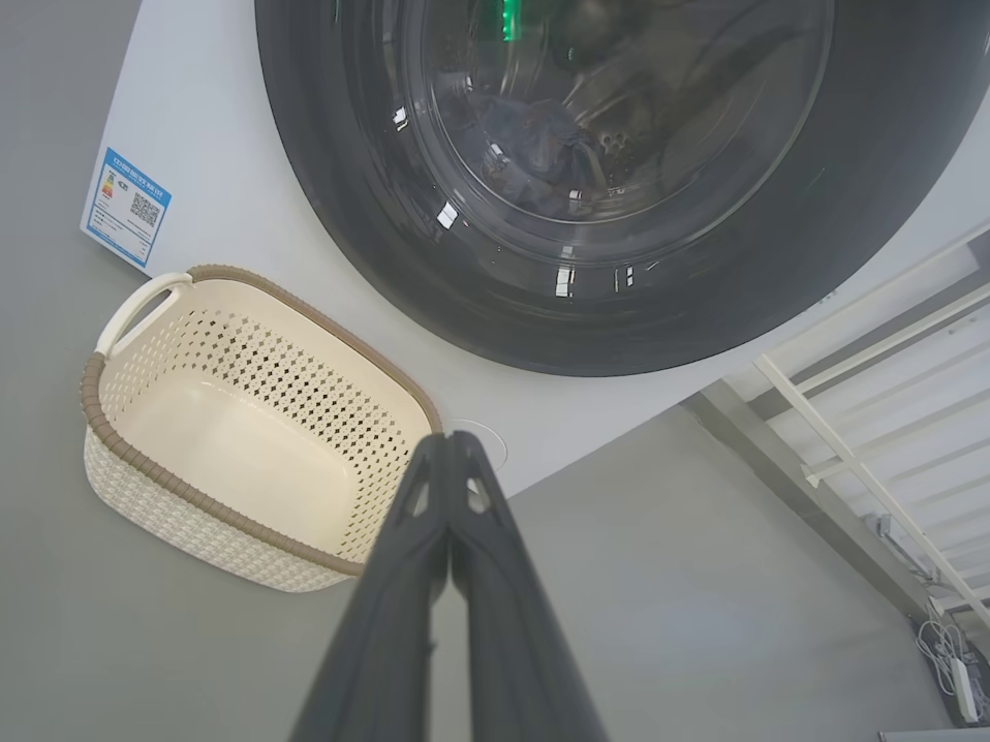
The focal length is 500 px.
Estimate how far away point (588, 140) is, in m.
0.412
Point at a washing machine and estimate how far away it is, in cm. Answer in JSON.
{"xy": [607, 172], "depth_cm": 42.3}
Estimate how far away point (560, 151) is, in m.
0.421
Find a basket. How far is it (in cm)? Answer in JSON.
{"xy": [257, 423], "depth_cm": 54.4}
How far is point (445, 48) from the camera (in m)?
0.382
